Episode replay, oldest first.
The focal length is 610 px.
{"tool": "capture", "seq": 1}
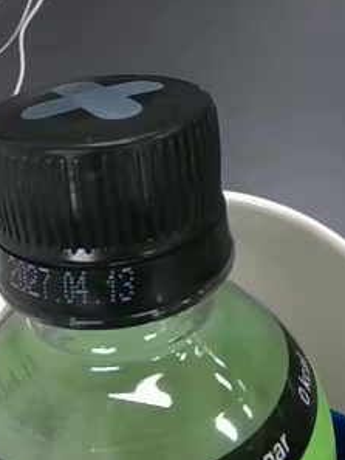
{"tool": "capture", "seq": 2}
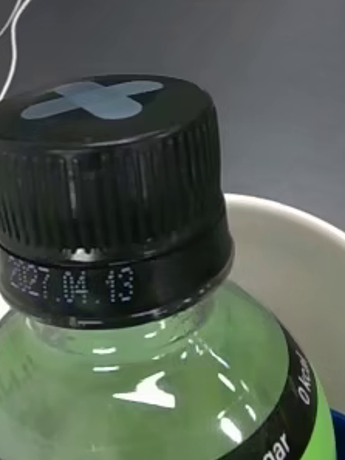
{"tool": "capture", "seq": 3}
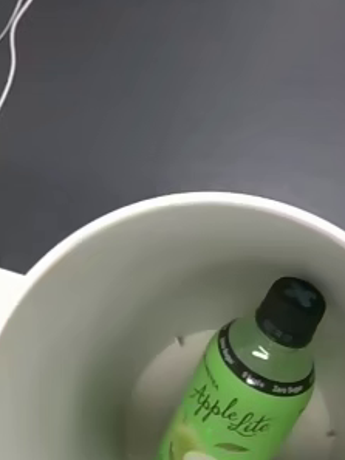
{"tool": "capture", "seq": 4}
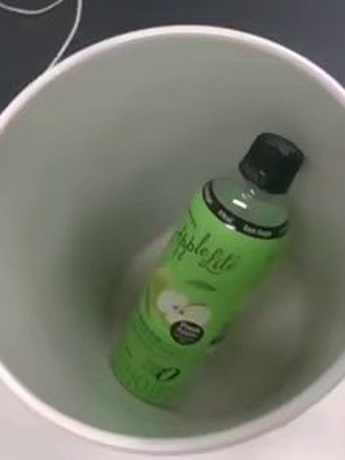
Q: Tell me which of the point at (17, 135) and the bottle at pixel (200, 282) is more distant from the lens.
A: The bottle at pixel (200, 282)
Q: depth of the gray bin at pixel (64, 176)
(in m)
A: 0.37 metres
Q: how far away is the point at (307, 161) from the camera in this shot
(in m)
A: 0.36 metres
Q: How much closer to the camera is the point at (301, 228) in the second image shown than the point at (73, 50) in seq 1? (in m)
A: 1.18 metres
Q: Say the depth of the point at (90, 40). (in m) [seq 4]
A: 1.47 metres
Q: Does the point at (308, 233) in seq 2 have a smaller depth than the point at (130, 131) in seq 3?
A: Yes
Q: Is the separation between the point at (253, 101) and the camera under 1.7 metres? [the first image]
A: Yes
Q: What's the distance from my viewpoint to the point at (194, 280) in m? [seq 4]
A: 0.37 metres
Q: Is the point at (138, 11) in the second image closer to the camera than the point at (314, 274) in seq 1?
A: No
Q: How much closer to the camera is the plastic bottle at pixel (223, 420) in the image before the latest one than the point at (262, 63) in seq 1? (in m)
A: 1.03 metres
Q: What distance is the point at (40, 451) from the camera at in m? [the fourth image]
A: 0.47 metres
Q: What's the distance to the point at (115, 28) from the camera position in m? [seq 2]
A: 1.43 metres
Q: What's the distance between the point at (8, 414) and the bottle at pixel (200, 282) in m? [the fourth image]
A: 0.22 metres
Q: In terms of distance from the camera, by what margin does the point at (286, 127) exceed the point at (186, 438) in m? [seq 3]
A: 0.94 metres
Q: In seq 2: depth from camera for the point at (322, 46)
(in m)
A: 1.35 metres
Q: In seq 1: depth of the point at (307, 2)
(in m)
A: 1.40 metres
